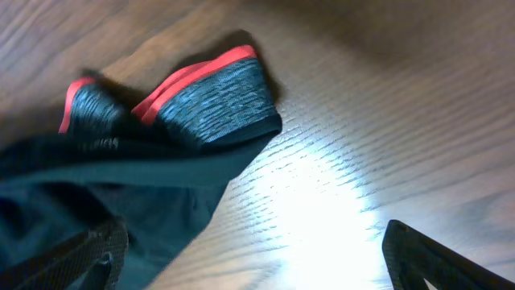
Tell me the sideways distance I'd have to cover to line up with the black garment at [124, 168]. Give it in cm. Answer in JSON. Count right as positive. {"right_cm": -8.2}
Looking down the gripper's axis, how far ahead of the tips is the black garment, in cm? Answer in JSON. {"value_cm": 6.9}
